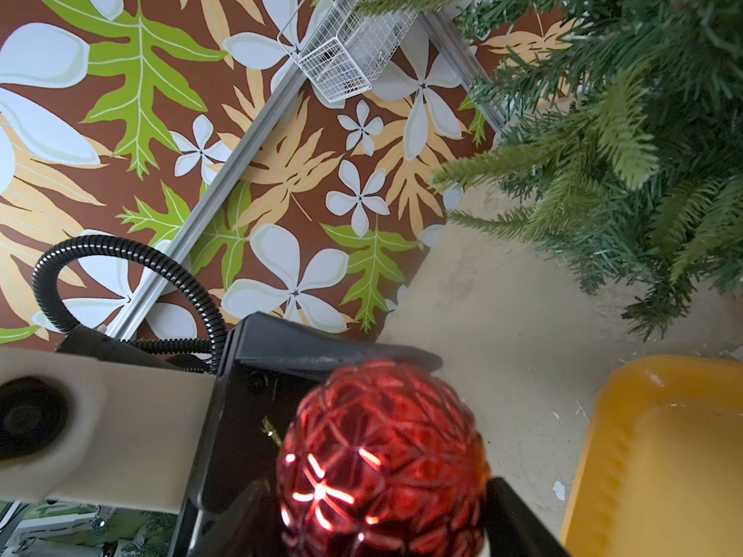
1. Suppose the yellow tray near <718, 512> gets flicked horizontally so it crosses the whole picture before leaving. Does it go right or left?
left
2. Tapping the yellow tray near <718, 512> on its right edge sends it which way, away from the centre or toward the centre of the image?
toward the centre
